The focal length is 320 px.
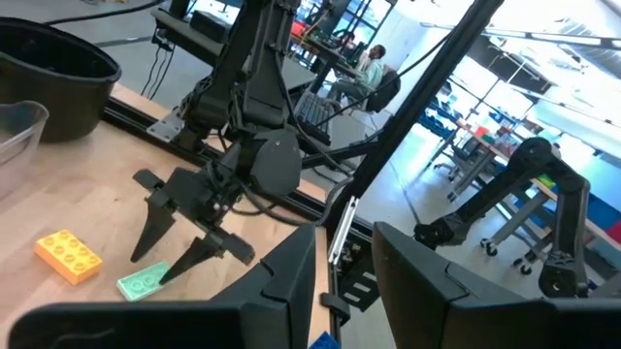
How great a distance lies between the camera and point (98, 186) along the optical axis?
48.5cm

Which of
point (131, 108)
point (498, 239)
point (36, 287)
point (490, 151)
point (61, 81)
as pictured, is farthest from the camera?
point (490, 151)

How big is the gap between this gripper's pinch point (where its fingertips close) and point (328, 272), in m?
0.528

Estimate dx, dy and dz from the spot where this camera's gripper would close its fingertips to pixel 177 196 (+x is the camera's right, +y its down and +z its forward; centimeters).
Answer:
(-15.5, 0.1, 22.5)

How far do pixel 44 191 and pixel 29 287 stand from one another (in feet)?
0.509

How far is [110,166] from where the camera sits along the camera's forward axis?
53.2 centimetres

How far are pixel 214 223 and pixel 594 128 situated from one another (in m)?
5.636

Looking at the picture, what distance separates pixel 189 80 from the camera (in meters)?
3.058

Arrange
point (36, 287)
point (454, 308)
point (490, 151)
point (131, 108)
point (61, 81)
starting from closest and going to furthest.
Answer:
point (454, 308) < point (36, 287) < point (61, 81) < point (131, 108) < point (490, 151)

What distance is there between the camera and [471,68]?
4787 millimetres

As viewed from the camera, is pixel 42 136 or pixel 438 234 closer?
pixel 42 136

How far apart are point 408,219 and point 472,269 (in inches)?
28.97

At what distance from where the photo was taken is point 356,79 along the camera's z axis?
3.668 m

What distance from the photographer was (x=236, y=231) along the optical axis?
569 millimetres

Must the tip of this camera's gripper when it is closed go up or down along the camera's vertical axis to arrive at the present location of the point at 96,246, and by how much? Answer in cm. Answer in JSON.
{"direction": "down", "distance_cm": 7.1}

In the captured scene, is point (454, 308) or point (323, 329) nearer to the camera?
point (454, 308)

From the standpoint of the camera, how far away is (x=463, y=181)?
15.048 feet

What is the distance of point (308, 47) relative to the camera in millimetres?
3308

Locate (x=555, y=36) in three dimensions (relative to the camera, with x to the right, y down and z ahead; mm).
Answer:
(2743, -1601, 3518)

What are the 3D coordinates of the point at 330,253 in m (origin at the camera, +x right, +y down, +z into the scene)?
(0.036, 0.157, 0.652)

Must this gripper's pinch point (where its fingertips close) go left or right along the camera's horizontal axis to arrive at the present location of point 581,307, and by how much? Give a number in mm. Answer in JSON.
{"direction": "right", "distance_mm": 20}

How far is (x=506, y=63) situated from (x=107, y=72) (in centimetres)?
539.8

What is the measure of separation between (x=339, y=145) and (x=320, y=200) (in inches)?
10.40

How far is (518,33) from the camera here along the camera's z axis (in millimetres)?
3929

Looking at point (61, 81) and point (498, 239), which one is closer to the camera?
point (61, 81)

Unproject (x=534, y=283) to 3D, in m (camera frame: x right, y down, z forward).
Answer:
(2.514, 1.204, 3.538)

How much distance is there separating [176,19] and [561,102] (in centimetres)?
534.2
